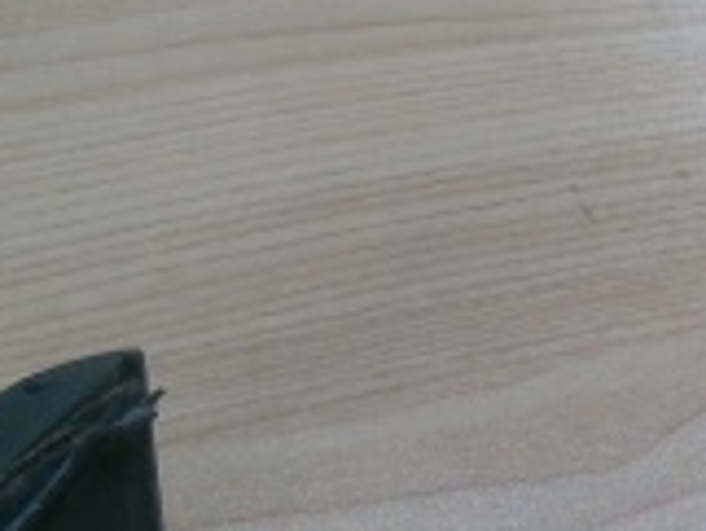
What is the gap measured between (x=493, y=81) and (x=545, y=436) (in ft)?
0.242

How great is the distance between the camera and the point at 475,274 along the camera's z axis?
0.154 m

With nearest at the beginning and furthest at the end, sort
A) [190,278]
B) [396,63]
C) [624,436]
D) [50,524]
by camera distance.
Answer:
[50,524] < [624,436] < [190,278] < [396,63]

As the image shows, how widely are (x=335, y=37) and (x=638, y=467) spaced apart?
0.342 feet

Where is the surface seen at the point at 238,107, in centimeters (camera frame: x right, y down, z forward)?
(-2.0, -2.9, 18.2)

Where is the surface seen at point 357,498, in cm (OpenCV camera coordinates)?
(0.1, 3.3, 13.4)

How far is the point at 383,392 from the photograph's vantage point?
0.144 meters

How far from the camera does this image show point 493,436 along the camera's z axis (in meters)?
0.137

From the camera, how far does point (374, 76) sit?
7.23 inches

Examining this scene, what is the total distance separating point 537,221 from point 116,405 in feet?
0.297

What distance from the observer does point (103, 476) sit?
0.277 feet

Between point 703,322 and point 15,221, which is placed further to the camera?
point 15,221

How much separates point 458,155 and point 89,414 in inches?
3.93

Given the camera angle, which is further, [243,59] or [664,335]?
[243,59]

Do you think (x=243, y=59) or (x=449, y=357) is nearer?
(x=449, y=357)

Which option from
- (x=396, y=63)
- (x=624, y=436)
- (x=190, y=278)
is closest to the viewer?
(x=624, y=436)

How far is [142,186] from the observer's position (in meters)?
0.173

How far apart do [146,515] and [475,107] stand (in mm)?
108

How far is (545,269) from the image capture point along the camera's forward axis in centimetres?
15.3

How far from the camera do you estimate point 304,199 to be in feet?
0.550

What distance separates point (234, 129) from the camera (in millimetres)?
179

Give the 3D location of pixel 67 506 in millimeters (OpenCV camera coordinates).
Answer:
(-23, 20, 79)
